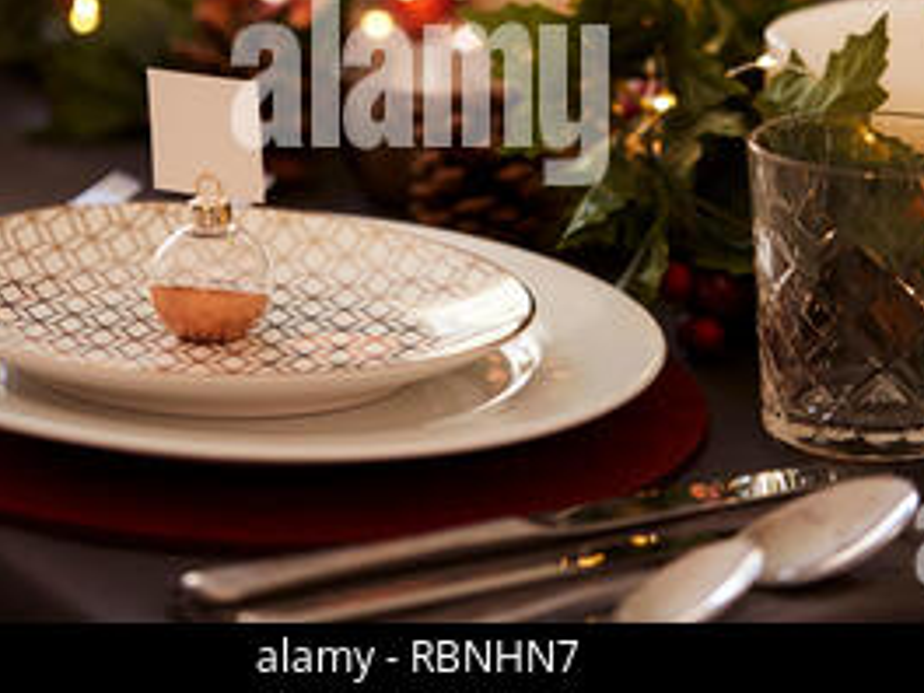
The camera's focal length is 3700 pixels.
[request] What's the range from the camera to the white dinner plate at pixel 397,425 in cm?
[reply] ~112.4 cm.
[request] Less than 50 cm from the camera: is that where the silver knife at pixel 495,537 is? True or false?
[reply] False.
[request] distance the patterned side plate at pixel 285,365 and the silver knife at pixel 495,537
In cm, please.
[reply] ~12.2 cm.
